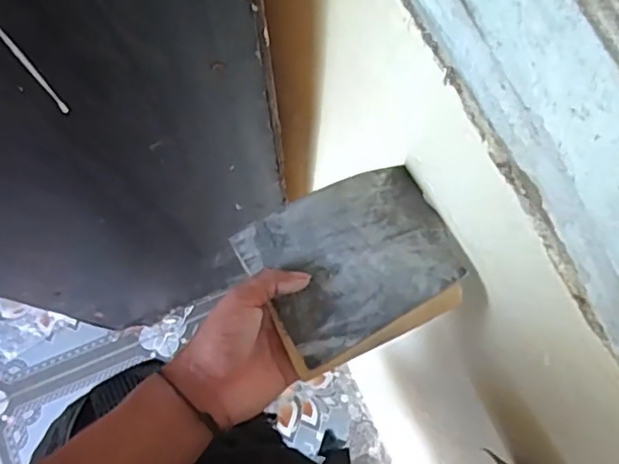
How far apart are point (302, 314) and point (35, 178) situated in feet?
1.013

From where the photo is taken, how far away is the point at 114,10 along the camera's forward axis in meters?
0.381

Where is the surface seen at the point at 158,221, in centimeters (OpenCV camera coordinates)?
(-20.9, -1.4, 80.6)

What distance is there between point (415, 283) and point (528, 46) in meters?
0.193

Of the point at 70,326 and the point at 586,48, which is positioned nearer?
the point at 586,48

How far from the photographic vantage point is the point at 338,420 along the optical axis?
127.4 centimetres

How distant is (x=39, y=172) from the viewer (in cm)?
53.9

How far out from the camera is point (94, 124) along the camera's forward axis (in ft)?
1.645

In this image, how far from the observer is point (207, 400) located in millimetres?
367

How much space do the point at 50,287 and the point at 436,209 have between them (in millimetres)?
634

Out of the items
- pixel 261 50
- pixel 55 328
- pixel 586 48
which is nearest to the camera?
pixel 586 48

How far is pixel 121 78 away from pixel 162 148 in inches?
5.51

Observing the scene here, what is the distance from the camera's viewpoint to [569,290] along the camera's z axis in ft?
1.039

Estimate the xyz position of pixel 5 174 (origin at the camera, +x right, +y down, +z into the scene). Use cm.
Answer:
(-27.5, -5.2, 52.8)

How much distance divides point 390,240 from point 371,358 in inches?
35.90

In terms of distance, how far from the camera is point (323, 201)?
0.421 meters

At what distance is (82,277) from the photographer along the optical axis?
2.910 feet

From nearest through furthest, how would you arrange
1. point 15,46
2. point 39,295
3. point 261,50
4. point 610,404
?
point 610,404 < point 15,46 < point 261,50 < point 39,295

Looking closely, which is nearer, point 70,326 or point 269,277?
point 269,277

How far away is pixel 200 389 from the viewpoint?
367 mm

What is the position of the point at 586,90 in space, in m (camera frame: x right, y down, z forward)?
(0.110, -0.056, 0.232)

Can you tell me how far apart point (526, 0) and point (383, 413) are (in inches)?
45.10
